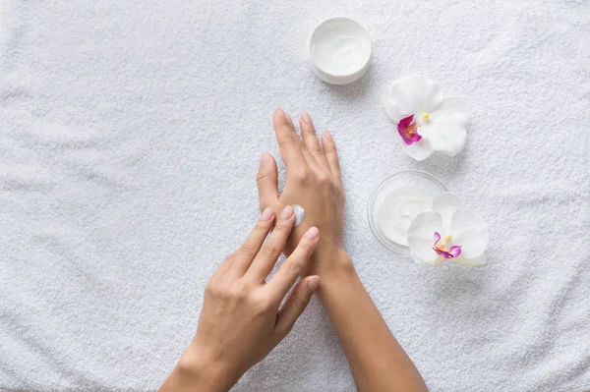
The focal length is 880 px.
| dist the white cream at (339,50) to the bowl of cream at (400,206) | 18.0 centimetres |
| camera depth of the white cream at (339,50) | 95.2 centimetres |
| the bowl of cream at (400,206) distance from lens | 93.8 centimetres |
| viewer distance to the white orchid flower at (426,117) | 92.3 centimetres |
